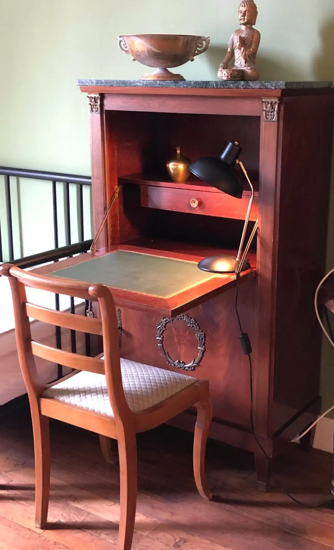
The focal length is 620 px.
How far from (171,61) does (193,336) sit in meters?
0.90

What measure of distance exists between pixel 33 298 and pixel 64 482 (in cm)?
77

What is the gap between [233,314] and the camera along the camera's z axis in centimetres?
200

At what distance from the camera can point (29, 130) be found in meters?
2.84

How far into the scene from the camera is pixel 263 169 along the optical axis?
178 centimetres

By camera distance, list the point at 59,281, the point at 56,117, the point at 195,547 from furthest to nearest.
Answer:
the point at 56,117
the point at 195,547
the point at 59,281

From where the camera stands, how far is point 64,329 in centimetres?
237

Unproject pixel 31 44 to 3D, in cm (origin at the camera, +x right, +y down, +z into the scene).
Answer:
(-59, -100, 271)

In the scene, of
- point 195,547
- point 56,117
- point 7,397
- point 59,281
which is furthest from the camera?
point 56,117

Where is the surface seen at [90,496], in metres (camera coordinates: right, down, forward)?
(-0.25, 0.72, 2.03)

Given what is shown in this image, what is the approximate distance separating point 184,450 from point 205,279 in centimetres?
80

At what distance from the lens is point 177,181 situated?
211 centimetres

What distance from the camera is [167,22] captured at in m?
2.30

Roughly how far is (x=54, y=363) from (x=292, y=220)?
3.39ft

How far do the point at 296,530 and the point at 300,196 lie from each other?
3.31ft

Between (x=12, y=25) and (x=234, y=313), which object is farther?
(x=12, y=25)

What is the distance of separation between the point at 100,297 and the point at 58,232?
145 cm

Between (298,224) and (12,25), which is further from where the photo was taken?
(12,25)

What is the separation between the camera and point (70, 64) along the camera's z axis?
262 centimetres

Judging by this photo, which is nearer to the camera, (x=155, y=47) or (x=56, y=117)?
(x=155, y=47)

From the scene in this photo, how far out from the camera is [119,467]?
1932 millimetres

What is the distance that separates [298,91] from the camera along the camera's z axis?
5.73 ft

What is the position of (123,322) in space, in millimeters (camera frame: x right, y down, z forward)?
(-158, 170, 2252)
